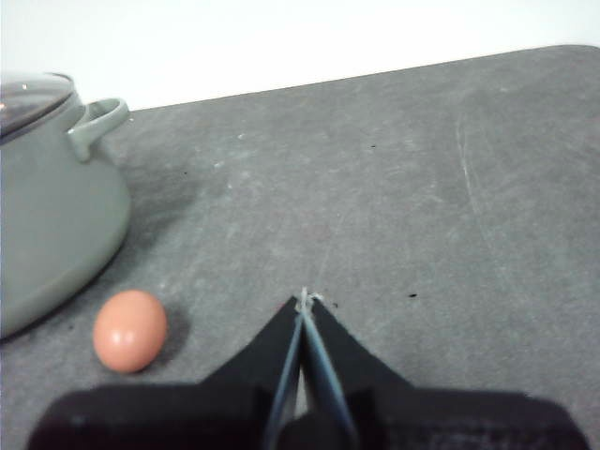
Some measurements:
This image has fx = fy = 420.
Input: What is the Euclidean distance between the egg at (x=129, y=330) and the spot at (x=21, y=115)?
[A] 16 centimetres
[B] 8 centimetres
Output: A
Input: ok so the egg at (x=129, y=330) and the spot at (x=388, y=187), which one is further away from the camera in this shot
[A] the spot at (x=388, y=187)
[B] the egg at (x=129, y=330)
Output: A
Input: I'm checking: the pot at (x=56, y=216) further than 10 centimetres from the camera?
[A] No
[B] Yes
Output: B
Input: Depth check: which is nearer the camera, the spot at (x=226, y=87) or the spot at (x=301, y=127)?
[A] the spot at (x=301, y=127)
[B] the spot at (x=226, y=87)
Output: A
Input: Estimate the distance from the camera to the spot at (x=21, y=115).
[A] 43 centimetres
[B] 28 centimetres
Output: B
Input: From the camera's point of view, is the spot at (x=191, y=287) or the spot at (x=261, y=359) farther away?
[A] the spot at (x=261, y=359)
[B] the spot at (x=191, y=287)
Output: B
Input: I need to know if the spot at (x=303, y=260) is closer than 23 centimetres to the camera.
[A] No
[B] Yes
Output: A
